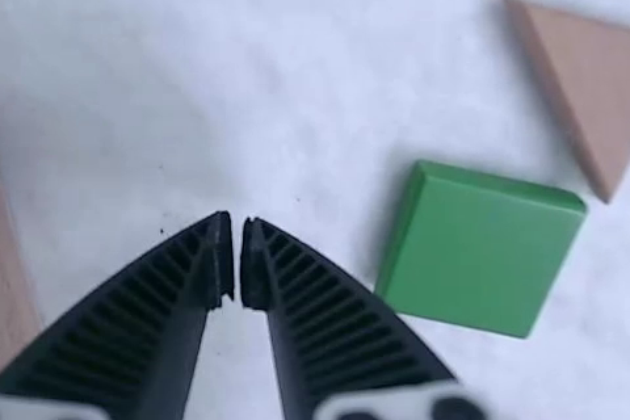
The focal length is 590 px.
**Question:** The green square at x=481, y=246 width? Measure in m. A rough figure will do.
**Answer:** 0.04 meters

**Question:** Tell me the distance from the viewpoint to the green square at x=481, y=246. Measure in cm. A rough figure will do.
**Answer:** 13 centimeters

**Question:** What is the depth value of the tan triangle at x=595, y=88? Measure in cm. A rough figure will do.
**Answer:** 12 centimeters

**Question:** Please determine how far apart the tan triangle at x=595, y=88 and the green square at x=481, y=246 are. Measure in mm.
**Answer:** 39 millimeters

